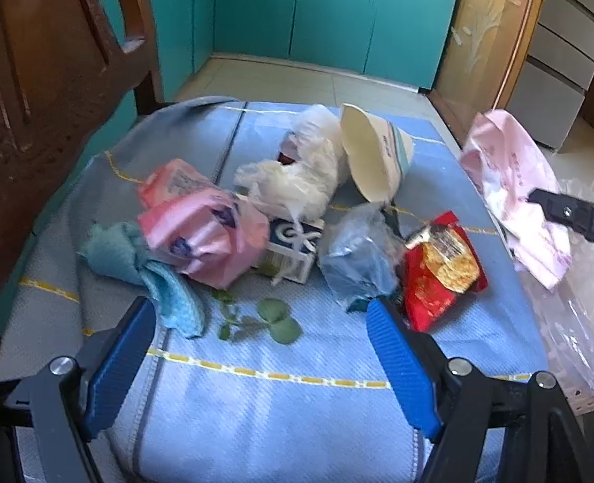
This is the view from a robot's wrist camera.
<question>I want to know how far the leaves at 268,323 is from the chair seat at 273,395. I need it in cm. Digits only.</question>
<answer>4.9</answer>
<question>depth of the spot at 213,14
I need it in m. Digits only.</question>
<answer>1.364</answer>
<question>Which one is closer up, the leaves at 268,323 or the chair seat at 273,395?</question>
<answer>chair seat</answer>
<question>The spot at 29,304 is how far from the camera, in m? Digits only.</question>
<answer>0.144</answer>
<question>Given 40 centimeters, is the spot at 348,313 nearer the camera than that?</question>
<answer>yes</answer>
